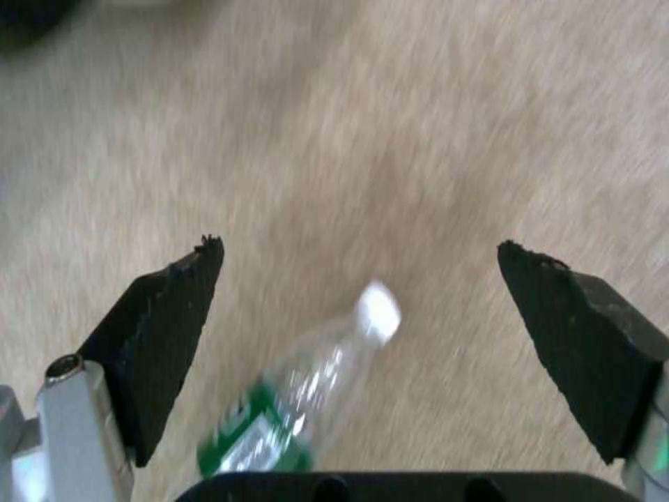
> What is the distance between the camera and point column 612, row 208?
28.1 cm
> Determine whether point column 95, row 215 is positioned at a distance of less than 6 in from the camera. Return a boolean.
False
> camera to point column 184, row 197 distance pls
29.2 cm
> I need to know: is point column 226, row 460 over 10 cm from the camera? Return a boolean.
True
